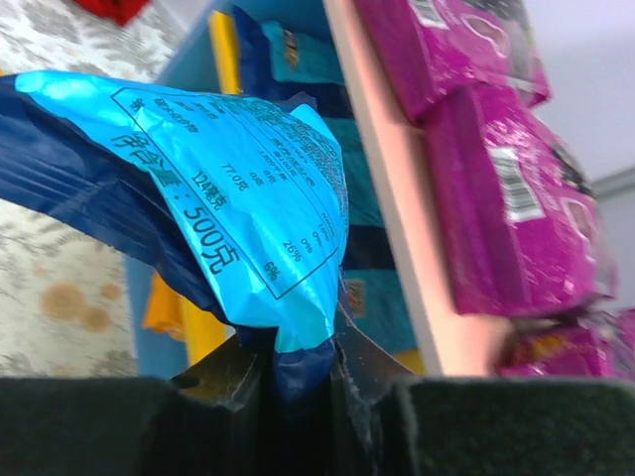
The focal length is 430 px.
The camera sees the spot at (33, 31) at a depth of 554 millimeters.
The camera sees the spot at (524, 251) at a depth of 228 millimeters.
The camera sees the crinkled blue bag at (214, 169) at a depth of 91 millimeters.
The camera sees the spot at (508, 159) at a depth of 248 millimeters.
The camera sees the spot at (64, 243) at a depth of 498 millimeters.
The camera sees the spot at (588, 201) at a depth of 261 millimeters.
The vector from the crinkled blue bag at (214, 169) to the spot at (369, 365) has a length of 51 millimeters.
